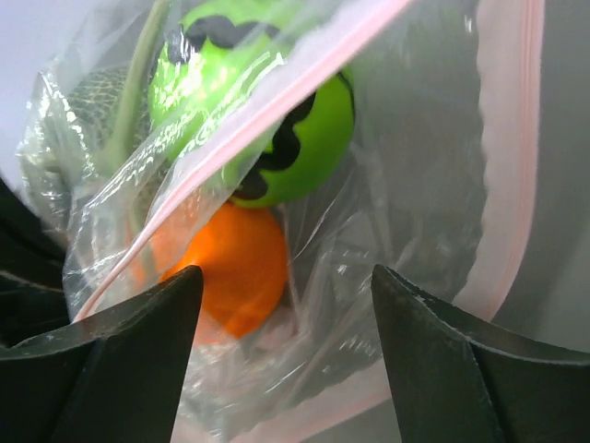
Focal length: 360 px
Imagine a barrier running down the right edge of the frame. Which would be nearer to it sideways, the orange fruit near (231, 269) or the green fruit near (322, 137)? the green fruit
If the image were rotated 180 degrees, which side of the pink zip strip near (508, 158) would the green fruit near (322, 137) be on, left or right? right
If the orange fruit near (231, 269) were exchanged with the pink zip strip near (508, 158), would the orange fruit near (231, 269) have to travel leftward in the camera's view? no
